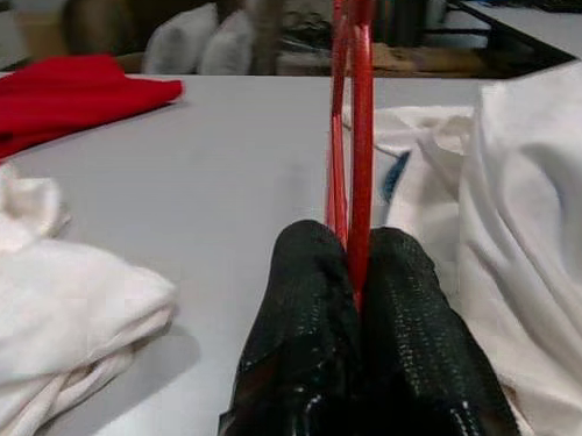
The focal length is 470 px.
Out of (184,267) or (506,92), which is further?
(184,267)

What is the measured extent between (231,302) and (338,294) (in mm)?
218

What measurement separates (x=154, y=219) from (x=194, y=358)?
143 millimetres

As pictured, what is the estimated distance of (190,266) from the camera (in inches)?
12.09

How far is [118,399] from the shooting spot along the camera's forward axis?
8.91 inches

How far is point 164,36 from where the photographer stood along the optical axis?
4.018ft

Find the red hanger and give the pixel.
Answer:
(360, 101)

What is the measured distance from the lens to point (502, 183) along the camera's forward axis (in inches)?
7.99

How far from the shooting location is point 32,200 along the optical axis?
33.5cm

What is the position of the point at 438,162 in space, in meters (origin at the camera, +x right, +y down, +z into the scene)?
(0.106, -0.040, 0.333)

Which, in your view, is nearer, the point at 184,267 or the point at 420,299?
the point at 420,299

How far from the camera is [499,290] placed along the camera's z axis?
0.659ft

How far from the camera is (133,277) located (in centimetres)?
24.1

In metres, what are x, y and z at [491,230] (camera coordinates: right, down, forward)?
(0.089, 0.006, 0.204)

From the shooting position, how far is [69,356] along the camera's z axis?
210mm

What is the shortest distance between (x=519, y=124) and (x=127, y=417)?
0.225m

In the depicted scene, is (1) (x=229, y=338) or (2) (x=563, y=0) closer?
(1) (x=229, y=338)

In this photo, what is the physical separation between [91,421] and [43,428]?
20 millimetres
